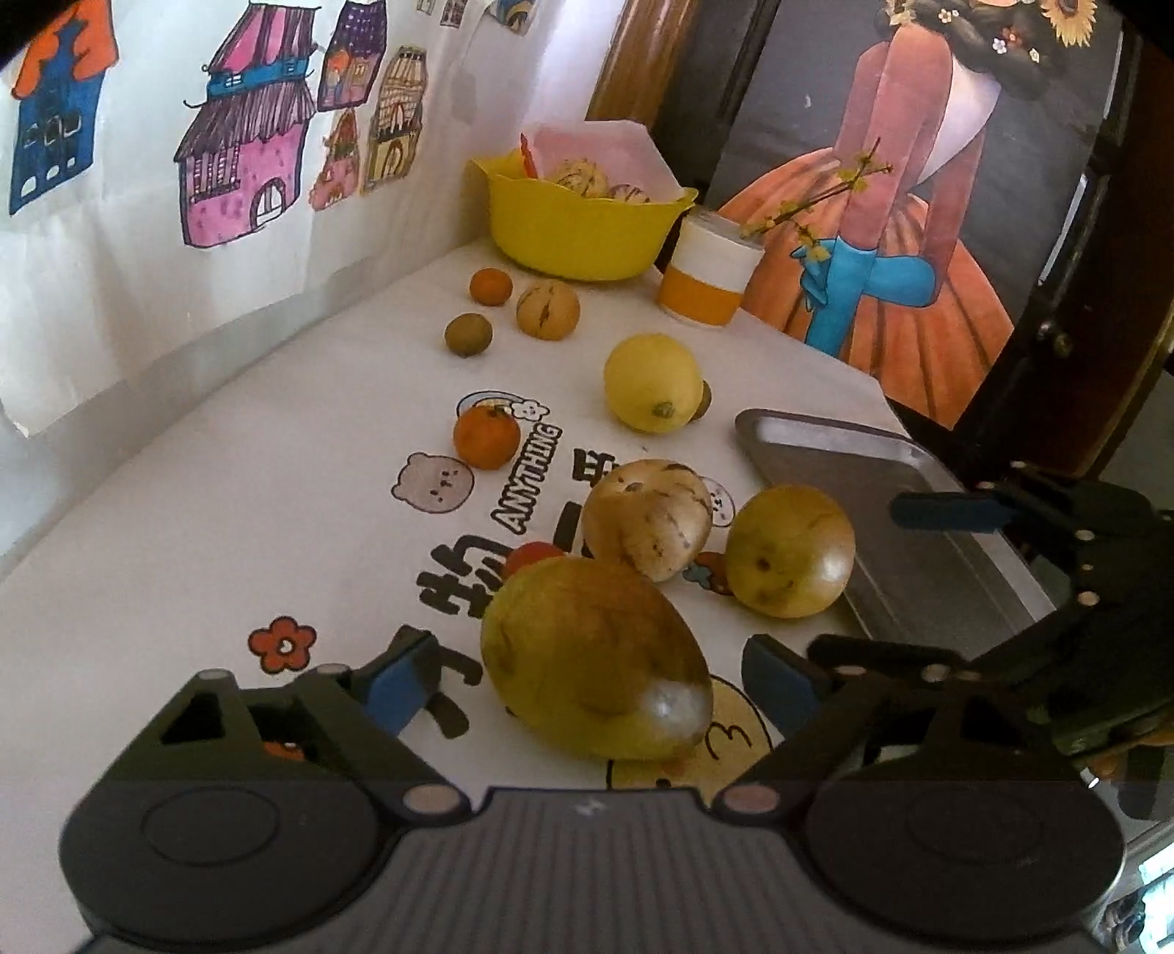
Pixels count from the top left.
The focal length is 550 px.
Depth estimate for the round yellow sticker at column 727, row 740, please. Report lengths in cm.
16.7 cm
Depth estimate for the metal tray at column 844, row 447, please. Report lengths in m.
0.368 m
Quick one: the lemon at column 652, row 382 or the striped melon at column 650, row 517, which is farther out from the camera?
the lemon
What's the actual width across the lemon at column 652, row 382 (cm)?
5.6 cm
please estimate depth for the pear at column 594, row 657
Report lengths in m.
0.121 m
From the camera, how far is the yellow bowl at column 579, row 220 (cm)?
40.1 cm
